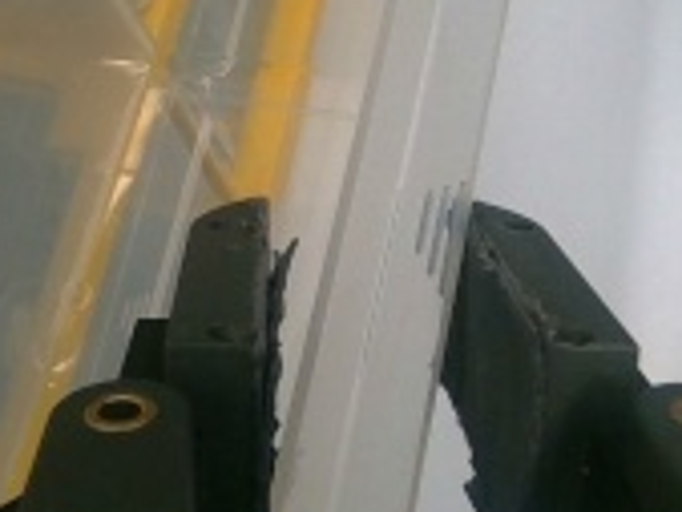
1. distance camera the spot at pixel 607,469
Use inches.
The camera is 3.0 in from the spot at pixel 607,469.
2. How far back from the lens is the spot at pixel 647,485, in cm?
I'd say 7.0 cm.
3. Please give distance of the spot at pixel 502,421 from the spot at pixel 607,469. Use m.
About 0.013 m.
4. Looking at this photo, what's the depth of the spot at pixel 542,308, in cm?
Its depth is about 8.3 cm.
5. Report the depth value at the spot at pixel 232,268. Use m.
I'd say 0.091 m.
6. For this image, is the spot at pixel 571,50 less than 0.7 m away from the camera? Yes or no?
Yes.
